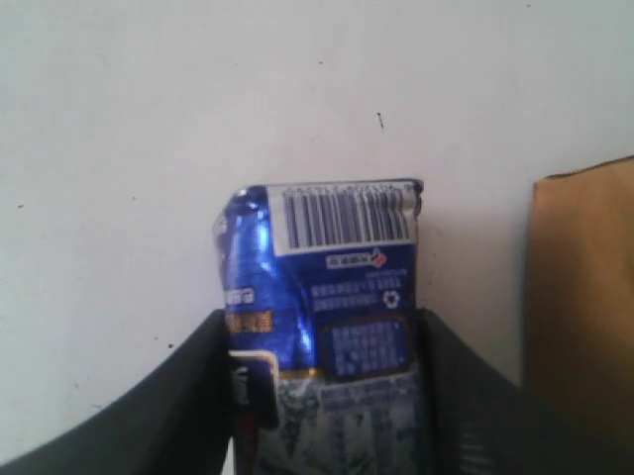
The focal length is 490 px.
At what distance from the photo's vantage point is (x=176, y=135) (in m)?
0.152

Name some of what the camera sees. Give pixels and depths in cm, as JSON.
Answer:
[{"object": "small white-blue carton", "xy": [337, 257], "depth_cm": 8.8}]

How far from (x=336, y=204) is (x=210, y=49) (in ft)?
0.308

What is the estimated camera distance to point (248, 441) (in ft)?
0.216

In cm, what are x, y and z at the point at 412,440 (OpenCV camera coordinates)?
(1.3, 3.0, 6.6)

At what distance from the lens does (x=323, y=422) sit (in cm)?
8.1

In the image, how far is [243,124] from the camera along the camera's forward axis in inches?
6.15

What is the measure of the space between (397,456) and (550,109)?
15.7cm

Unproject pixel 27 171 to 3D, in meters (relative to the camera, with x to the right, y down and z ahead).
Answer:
(-0.083, -0.013, 0.141)

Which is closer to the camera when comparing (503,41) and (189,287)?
(189,287)

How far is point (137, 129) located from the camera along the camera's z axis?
150mm

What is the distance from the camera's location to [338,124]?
163mm

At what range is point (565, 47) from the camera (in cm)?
18.7

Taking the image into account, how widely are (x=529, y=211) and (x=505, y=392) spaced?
107 mm

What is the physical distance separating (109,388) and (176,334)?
0.022 metres

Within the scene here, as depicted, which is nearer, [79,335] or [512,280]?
[79,335]

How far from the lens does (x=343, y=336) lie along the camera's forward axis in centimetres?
8.7

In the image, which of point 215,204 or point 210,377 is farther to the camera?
point 215,204
